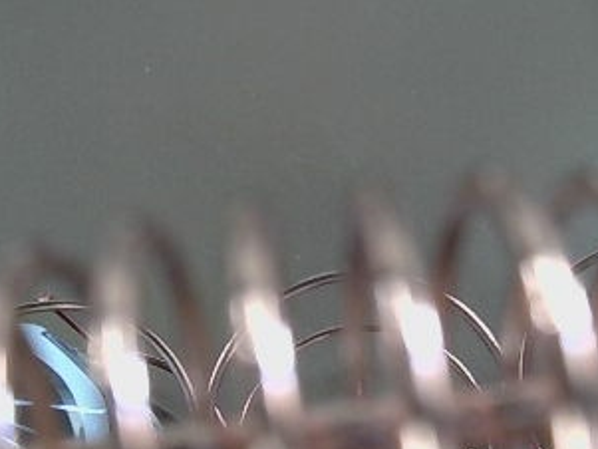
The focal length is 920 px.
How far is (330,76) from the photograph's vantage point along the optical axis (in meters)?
0.421

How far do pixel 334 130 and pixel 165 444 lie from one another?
0.256 m

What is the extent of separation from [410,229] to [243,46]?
0.387 feet

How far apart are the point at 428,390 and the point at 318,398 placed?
24.1cm

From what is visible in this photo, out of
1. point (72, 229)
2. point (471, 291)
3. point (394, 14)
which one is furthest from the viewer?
point (394, 14)

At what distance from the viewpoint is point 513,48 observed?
16.53 inches

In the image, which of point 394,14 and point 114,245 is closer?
point 114,245

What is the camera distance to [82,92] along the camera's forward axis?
428mm

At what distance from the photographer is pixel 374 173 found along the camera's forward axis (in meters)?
0.401

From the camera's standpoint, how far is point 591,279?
36.7 centimetres

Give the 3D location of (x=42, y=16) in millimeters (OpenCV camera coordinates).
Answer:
(-120, -97, 445)

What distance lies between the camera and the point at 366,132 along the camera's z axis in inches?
16.11

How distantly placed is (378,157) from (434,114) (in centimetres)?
3.2

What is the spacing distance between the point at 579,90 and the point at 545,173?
0.145ft

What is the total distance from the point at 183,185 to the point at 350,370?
11.1cm

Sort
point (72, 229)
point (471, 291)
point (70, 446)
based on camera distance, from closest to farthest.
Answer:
point (70, 446)
point (471, 291)
point (72, 229)

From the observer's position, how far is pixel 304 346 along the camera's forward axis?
1.224 ft

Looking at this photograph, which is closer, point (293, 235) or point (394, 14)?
point (293, 235)

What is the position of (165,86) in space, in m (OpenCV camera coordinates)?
(-0.060, -0.062, 0.426)

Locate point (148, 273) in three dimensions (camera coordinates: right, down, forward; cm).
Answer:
(-6.3, 2.0, 38.8)

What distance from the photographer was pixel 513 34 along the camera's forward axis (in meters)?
0.423

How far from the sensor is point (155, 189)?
1.331 feet

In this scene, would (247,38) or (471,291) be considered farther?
(247,38)
